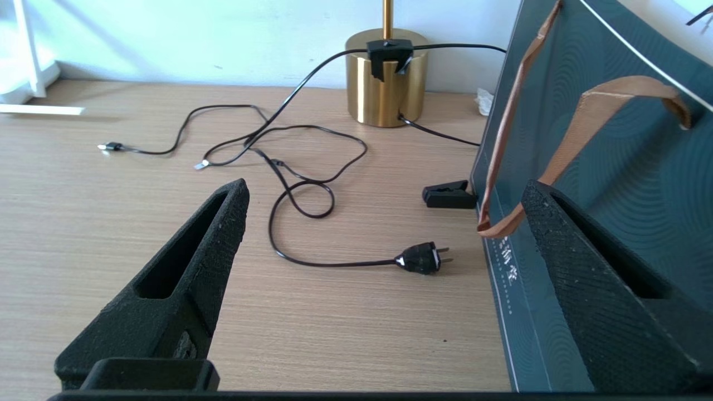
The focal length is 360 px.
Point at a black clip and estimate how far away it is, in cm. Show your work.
Pixel: (449, 195)
Edge pixels: (421, 194), (473, 194)
Apparent size = 473 - 421 = 52 px
Real size ≈ 6.1 cm
Depth = focal length * real size / apparent size = 360 * 6.1 / 52 = 42.2 cm
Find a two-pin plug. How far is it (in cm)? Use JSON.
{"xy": [420, 258], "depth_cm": 36.6}
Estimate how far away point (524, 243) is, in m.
0.299
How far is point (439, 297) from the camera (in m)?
0.355
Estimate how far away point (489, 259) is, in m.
0.382
